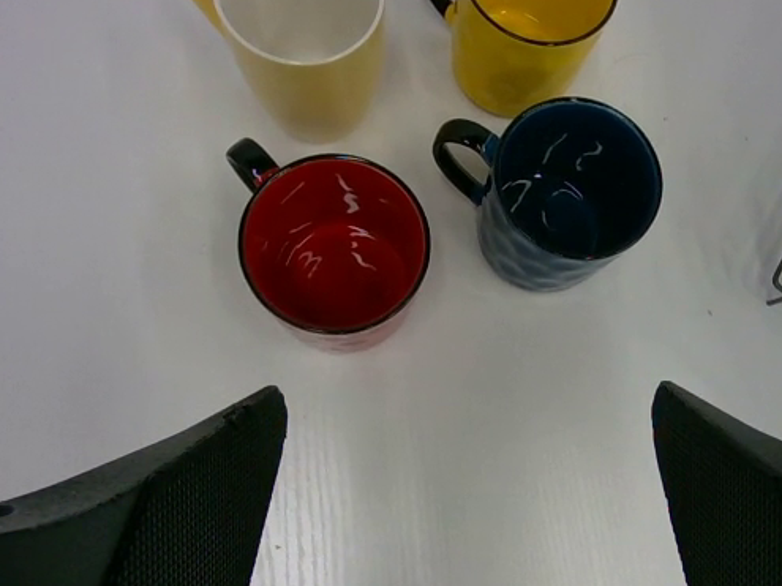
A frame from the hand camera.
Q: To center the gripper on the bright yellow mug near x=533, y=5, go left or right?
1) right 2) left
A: 1) right
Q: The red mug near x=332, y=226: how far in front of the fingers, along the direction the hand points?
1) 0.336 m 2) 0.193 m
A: 2) 0.193 m
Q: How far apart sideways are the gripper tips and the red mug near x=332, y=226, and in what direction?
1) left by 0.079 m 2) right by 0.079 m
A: 1) left by 0.079 m
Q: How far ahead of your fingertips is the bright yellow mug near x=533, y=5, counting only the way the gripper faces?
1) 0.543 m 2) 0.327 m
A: 2) 0.327 m
